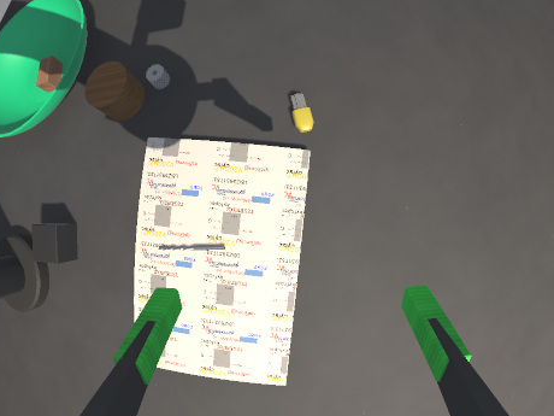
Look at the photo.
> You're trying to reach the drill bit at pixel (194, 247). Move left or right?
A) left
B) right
A
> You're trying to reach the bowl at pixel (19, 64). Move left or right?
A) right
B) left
B
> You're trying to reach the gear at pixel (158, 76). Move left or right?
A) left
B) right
A
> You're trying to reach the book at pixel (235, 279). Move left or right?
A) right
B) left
B
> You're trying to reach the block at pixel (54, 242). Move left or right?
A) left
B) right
A
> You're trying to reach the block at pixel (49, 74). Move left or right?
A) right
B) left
B
